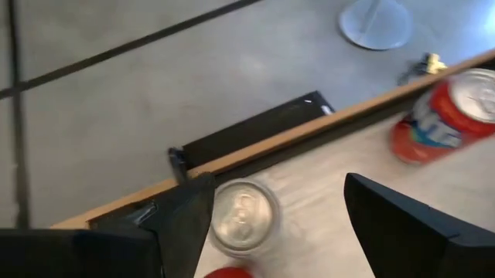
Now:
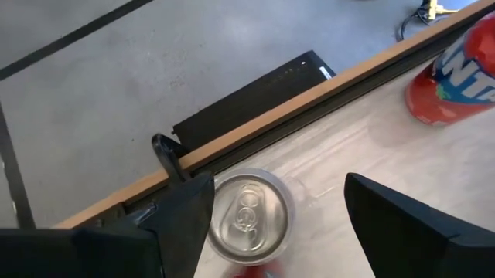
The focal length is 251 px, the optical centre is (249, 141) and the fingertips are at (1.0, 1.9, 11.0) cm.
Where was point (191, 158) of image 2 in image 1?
[198, 171]
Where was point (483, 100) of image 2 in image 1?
[444, 144]
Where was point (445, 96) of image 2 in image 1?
[418, 139]
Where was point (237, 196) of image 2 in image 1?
[234, 198]
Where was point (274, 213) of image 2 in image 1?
[264, 214]
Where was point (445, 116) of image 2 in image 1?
[418, 157]
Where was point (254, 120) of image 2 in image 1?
[255, 144]
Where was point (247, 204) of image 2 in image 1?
[242, 205]
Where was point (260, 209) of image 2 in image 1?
[253, 210]
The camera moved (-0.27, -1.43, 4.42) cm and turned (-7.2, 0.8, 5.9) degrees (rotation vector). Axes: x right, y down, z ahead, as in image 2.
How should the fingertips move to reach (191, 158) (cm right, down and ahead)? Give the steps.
In image 1: (198, 171)
Lens distortion: small, but the shift is too small to rely on once the turn is undone
Estimated depth ≈ 28.9 cm
Right of the camera = (x - centre x) × depth / focal length = (191 - 249) × 28.9 / 251 = -6.7 cm
Down from the camera = (y - centre y) × depth / focal length = (158 - 141) × 28.9 / 251 = 2.0 cm
From the fingertips = (right, down, depth) - fingertips = (-6.7, 2.0, 28.9) - (1.0, 1.9, 11.0) = (-7.7, 0.1, 17.9) cm
If I closed now, would that point be between the fingertips? no
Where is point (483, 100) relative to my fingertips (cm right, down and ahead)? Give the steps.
In image 1: (444, 144)
Lens distortion: small
Corrected for the turn = (444, 144) rotated by (7.2, -0.8, -5.9) degrees = (438, 93)
Disparity in x = 438 - 483 = -45 px
Pixels from centre = 438 - 249 = 189 px
Depth = (focal length × move right - pixels from centre × move ahead) / disparity = (251 × (-0.27) - 189 × 4.42) / (-45) = (-67.77 - 835.38) / (-45) = -903.15 / (-45) = 20.1 cm
Right of the camera ≈ 18.9 cm
Down from the camera ≈ -3.4 cm
From the fingertips = (right, down, depth) - fingertips = (18.9, -3.4, 20.1) - (1.0, 1.9, 11.0) = (17.9, -5.3, 9.1) cm
If I closed now, would that point be between the fingertips? no
